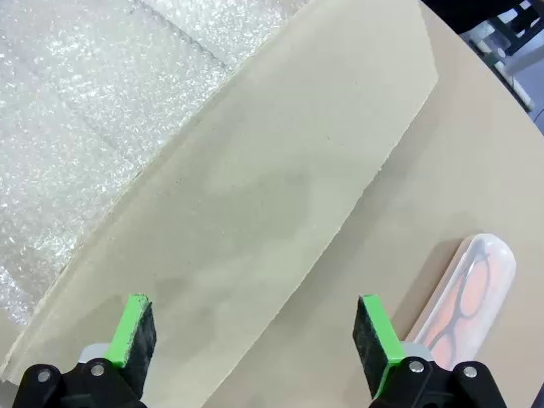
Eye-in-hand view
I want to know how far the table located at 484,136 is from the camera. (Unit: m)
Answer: around 0.299 m
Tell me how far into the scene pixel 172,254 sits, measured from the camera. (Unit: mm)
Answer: around 155 mm
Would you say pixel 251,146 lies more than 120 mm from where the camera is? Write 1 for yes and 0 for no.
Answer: 1
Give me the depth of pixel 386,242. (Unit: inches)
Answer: around 10.3 in
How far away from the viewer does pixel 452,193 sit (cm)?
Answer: around 28.2 cm
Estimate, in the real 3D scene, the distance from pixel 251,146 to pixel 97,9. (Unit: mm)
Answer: around 185 mm
